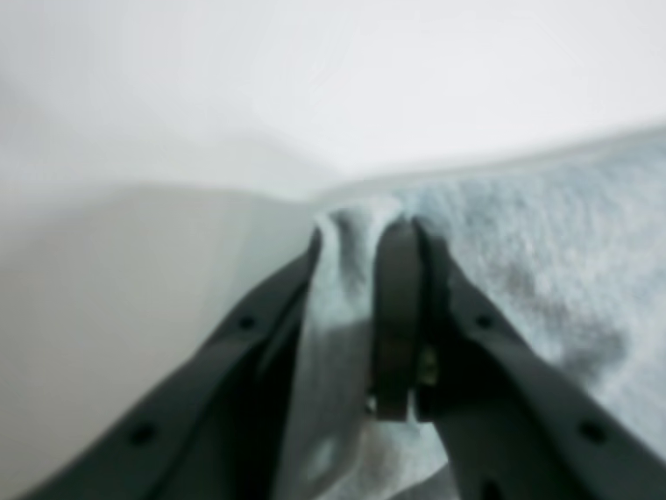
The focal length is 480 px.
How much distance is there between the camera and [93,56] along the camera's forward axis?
0.119m

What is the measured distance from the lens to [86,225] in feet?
0.395

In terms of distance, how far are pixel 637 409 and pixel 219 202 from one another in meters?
0.129

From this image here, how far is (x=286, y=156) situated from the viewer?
0.125m

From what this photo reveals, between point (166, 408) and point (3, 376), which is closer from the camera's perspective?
point (166, 408)

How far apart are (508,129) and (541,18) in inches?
1.24

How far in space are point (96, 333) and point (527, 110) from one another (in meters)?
0.127

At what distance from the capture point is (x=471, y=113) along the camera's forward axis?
129 mm

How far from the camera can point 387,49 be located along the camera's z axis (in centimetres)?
12.7

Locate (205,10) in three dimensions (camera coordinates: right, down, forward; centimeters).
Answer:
(-3.0, -5.7, 12.1)

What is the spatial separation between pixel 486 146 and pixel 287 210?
0.187 feet

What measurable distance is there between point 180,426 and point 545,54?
129 millimetres

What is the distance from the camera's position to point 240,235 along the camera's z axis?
12.4 cm

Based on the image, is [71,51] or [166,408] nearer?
[166,408]

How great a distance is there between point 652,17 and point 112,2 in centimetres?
14.4

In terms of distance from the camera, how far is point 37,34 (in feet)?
0.387

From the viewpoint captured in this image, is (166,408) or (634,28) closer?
(166,408)

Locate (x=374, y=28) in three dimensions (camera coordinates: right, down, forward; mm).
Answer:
(11, -57, 126)

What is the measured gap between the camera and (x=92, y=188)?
0.120 m

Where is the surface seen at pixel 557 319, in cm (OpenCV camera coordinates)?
(6.0, 1.8, 12.1)

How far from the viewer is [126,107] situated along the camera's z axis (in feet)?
0.394
